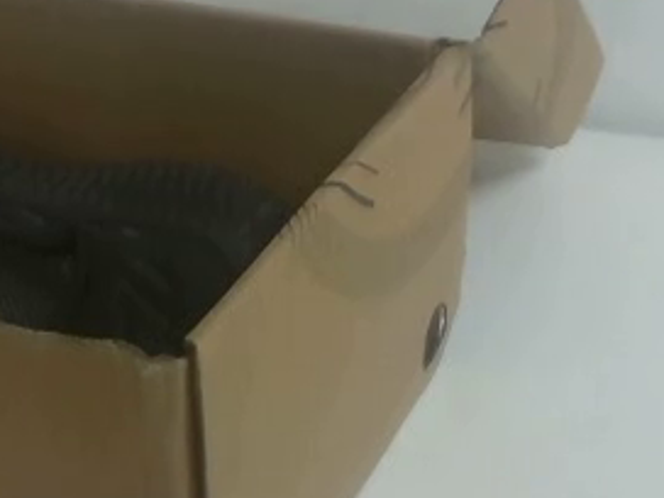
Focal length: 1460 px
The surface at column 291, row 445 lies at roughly 16.3 in from the camera.
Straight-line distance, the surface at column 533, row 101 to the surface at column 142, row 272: 8.5 in.
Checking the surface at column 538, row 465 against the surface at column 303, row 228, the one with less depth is the surface at column 303, row 228.
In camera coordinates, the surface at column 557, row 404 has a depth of 21.4 in.
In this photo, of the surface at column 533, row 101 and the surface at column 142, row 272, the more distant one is the surface at column 533, row 101.
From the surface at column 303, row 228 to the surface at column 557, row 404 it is 7.4 in.
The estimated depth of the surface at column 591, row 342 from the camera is 22.9 in.
